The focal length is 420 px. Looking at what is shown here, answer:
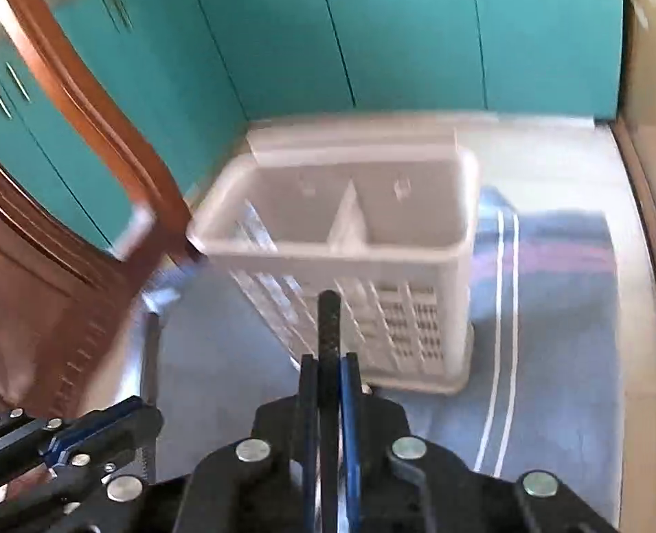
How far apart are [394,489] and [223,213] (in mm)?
196

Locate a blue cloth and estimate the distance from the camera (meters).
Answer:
[544,364], 0.255 meters

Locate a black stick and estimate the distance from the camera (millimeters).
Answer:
(329, 330), 121 millimeters

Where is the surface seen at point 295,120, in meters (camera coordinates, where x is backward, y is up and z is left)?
(-1.449, 0.521, 0.116)

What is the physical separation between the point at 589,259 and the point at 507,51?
3.236 ft

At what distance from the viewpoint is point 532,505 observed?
0.060 meters

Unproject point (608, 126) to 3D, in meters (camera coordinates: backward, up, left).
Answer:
(-1.080, 0.447, -0.897)

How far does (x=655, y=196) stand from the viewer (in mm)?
774

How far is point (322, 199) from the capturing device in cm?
25.5

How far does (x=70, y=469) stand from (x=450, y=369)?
0.732 feet

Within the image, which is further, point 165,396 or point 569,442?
point 165,396

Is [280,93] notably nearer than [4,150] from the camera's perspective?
No

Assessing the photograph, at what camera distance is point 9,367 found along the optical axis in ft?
0.784

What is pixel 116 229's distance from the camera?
1.018 m

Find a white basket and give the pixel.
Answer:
[379,240]

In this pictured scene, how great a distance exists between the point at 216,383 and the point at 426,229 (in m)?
0.209

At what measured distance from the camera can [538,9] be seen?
878 mm

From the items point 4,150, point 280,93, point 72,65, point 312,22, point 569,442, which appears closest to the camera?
point 569,442

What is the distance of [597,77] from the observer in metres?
0.958

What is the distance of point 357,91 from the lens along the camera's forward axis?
1.281 m
